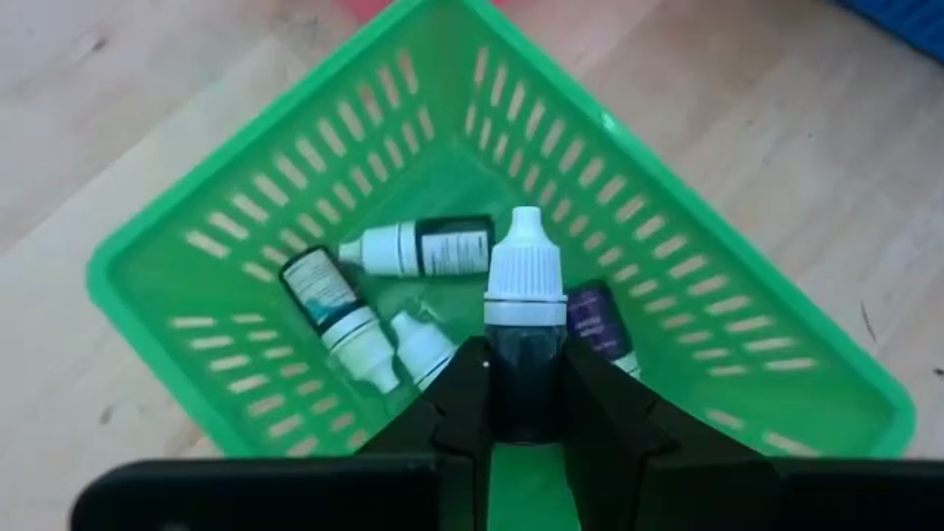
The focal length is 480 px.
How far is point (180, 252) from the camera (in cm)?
11.5
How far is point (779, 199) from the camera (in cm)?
17.2
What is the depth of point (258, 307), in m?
0.149
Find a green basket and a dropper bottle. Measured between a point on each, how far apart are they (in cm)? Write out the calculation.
Green basket: pixel (437, 124), depth ≈ 15.9 cm
Dropper bottle: pixel (525, 301), depth ≈ 9.5 cm
Gap in the image plane ≈ 5.9 cm
Depth gap = 15.9 - 9.5 = 6.4 cm
Total distance = sqrt(gap in the image plane^2 + depth gap^2) = sqrt(5.9^2 + 6.4^2) = 8.7 cm
